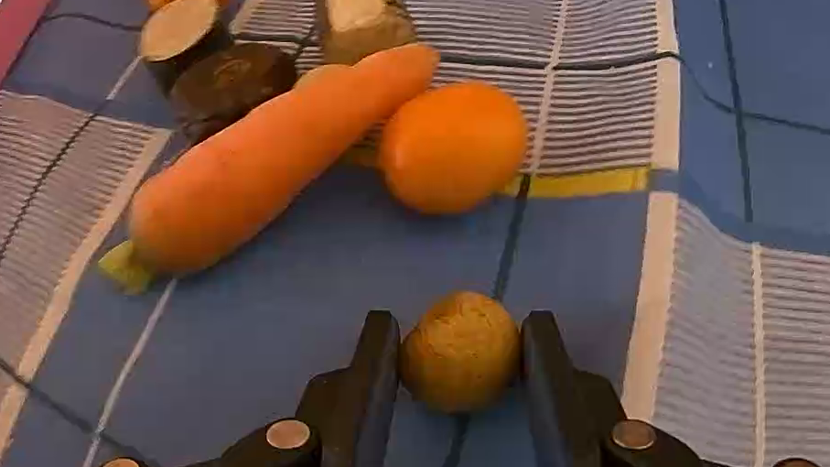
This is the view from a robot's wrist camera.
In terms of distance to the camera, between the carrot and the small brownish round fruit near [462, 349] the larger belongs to the carrot.
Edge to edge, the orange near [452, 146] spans 40 mm.
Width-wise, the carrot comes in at 25 mm.
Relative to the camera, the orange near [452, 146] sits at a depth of 141 mm.
